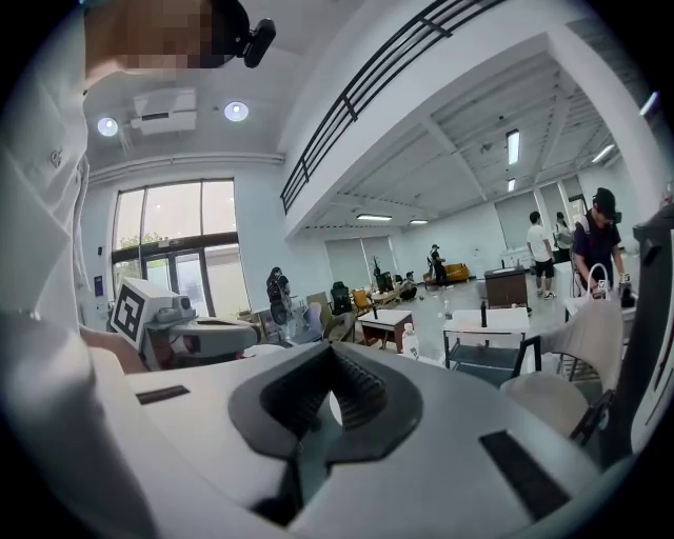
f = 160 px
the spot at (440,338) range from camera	217.4 centimetres
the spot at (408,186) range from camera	307.6 centimetres
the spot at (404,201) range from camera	388.8 centimetres
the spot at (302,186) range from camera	308.0 centimetres
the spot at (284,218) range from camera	437.9 centimetres
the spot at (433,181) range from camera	290.5 centimetres
